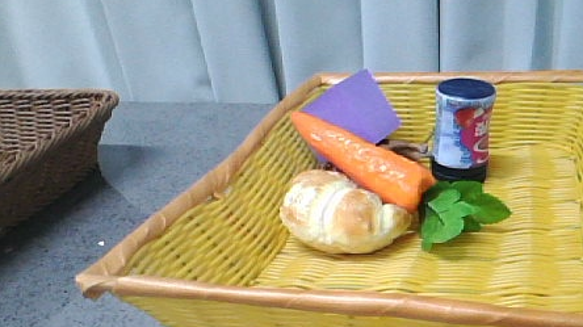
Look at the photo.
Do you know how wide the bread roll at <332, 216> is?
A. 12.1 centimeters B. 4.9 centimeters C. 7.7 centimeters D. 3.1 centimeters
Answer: B
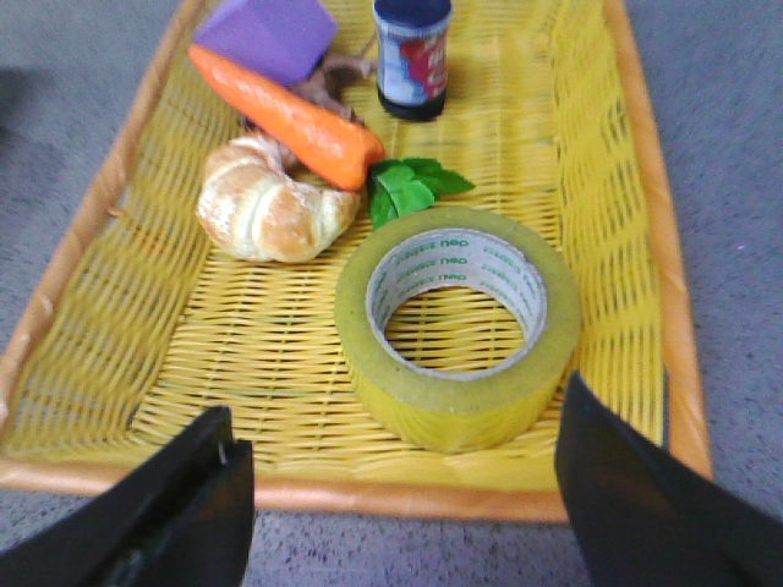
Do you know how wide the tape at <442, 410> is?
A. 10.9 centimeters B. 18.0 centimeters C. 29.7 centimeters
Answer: A
